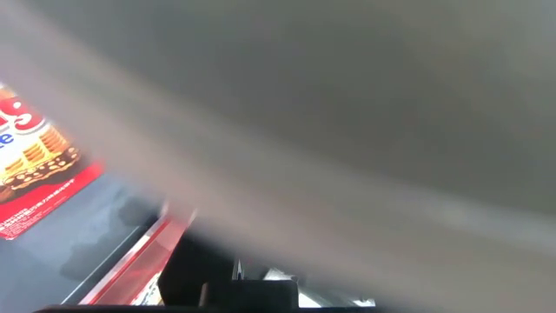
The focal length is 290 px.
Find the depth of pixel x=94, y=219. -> 23 cm
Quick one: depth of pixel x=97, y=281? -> 21 cm
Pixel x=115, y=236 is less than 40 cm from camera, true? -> yes
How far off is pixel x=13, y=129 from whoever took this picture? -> 16 cm
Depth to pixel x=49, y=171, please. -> 20 cm
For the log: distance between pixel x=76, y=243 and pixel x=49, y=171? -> 6 cm
